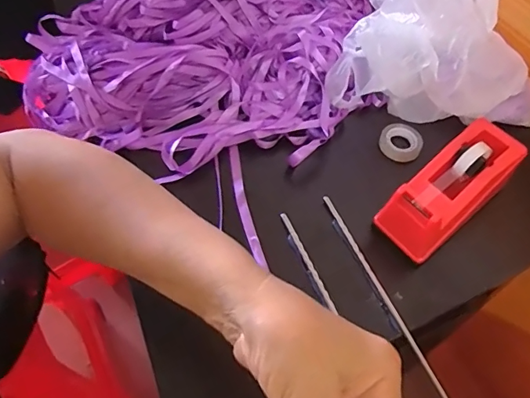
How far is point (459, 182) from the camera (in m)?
0.420
